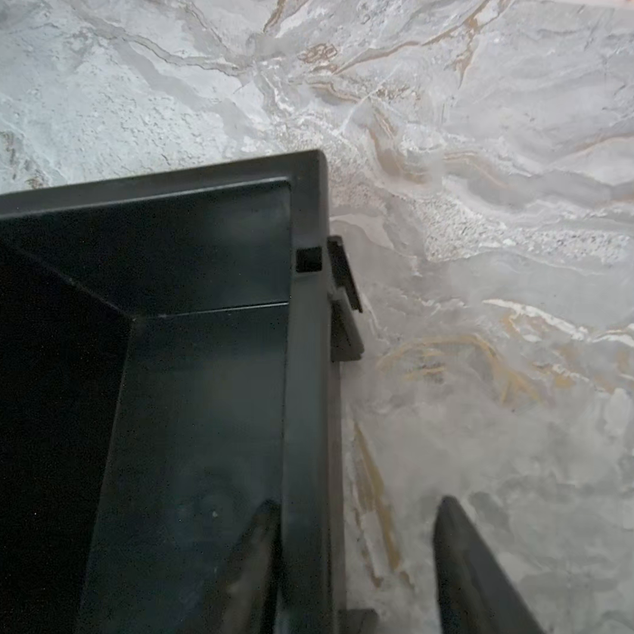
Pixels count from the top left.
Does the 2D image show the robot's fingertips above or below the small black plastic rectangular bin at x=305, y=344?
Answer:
below
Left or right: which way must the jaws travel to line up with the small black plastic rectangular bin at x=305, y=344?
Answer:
left
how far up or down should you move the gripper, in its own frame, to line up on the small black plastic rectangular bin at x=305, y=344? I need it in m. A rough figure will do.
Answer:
up: 0.04 metres
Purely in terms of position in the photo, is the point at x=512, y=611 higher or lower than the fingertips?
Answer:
lower
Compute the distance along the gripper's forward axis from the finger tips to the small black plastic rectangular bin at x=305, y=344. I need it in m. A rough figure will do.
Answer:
0.02 metres
